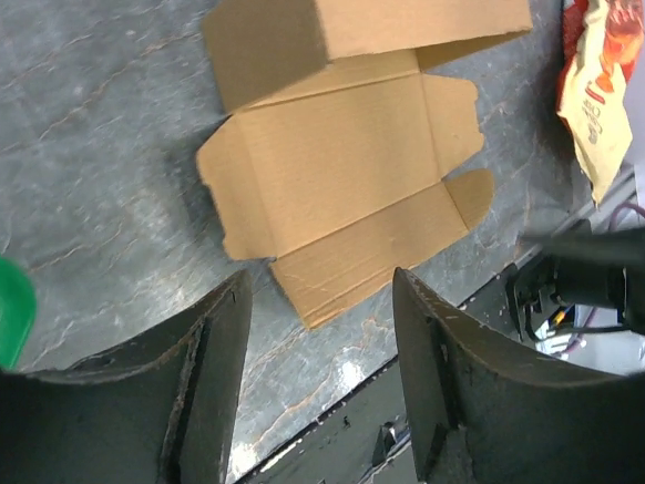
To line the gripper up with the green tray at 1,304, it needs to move 4 inches to the left.
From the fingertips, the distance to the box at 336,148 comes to 6 inches.
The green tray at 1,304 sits 5 inches from the camera.
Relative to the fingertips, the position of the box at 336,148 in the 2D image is higher.
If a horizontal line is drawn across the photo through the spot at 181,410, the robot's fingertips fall above it.
